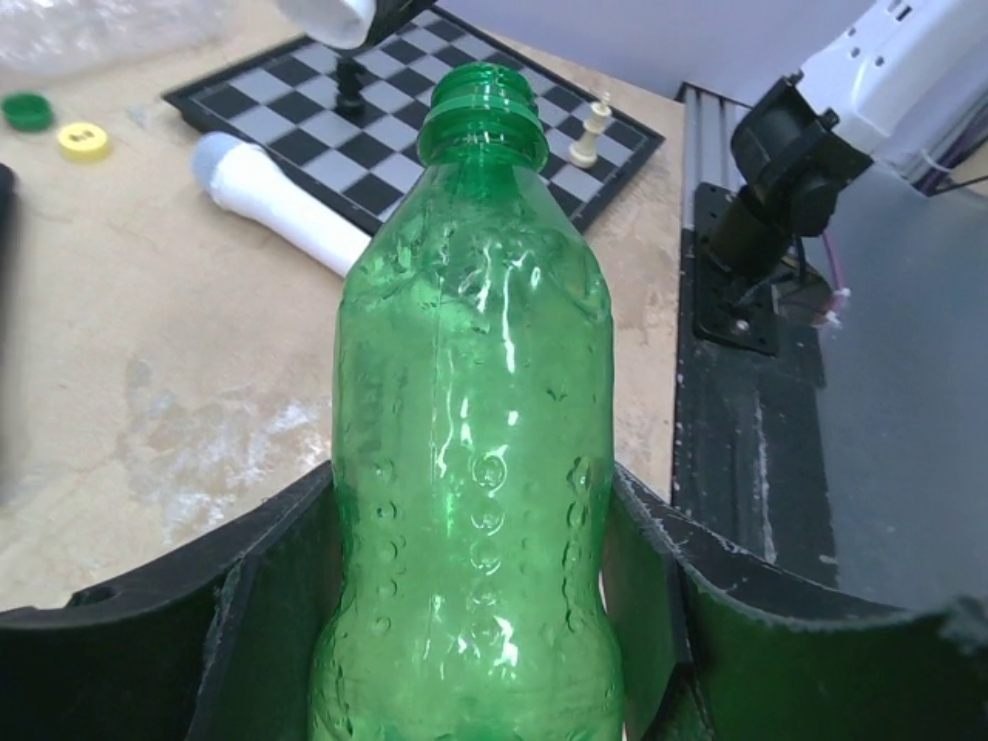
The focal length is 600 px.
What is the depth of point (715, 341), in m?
0.473
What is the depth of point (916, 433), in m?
0.467
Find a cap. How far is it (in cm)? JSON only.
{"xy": [25, 108], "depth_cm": 42.5}
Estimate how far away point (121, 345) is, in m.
0.351
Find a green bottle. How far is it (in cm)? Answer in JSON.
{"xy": [468, 633], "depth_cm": 9.5}
